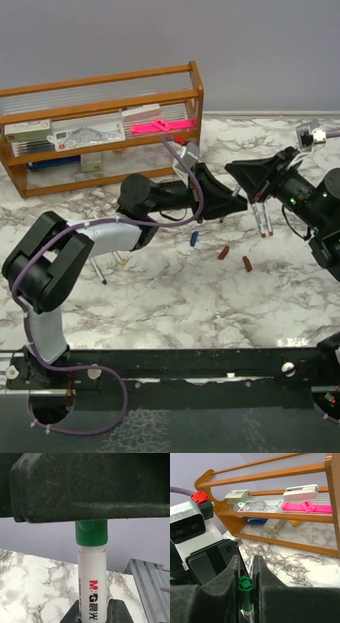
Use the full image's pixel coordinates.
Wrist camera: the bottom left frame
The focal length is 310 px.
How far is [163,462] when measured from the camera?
0.112 metres

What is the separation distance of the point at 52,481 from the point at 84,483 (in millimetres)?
11

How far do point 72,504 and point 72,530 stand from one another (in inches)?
23.72

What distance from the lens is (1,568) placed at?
1.937 feet

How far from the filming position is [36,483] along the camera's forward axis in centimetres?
7.6

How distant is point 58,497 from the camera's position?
81mm

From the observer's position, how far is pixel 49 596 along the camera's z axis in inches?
22.03

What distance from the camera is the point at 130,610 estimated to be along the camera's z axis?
1.921ft

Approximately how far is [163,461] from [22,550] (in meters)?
0.606

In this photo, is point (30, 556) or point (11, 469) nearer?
point (11, 469)

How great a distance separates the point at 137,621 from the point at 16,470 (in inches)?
20.88

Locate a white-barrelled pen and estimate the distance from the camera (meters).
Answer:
[92, 586], 0.103 meters

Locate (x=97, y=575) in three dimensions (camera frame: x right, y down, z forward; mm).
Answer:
(4, 12, 102)

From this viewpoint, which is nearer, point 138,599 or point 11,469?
point 11,469

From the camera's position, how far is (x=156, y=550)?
0.742 meters

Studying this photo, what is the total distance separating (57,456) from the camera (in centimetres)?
8.0

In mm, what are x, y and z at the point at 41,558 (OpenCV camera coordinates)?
(-89, 43, 657)

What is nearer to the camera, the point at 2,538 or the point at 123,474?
the point at 123,474
